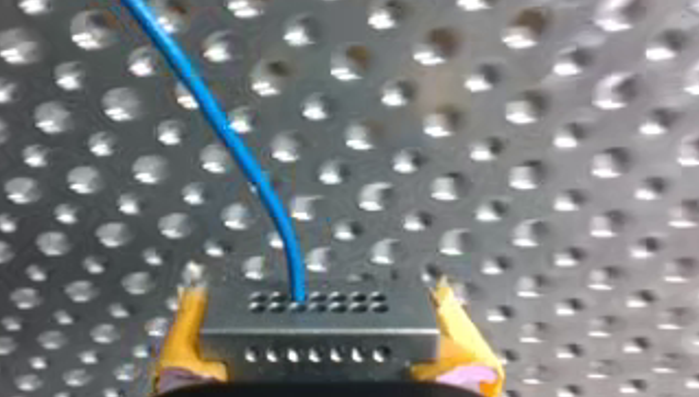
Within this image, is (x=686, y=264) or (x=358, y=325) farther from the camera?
(x=686, y=264)

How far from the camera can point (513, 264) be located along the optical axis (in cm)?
19.6

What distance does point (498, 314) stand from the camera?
21.1cm

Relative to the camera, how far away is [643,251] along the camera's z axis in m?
0.191

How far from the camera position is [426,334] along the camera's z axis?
0.114 meters

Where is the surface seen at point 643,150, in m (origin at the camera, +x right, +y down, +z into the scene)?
(0.074, -0.012, 0.173)

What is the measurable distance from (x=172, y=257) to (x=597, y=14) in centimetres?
13.3

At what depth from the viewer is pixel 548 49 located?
0.517ft

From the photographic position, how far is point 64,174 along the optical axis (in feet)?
0.600

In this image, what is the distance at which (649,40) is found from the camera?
0.156m

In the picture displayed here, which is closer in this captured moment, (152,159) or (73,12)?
(73,12)

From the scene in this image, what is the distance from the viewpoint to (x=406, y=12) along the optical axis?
154 mm

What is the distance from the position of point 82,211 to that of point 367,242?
8.5 centimetres

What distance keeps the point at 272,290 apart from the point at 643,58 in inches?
4.01

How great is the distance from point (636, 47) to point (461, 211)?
0.059 m

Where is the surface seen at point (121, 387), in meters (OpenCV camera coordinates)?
(-0.084, 0.069, 0.237)

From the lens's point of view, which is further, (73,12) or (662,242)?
(662,242)

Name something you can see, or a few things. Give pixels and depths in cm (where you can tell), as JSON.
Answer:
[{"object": "grey connector", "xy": [323, 330], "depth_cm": 11.3}, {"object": "blue cable", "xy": [202, 91]}]
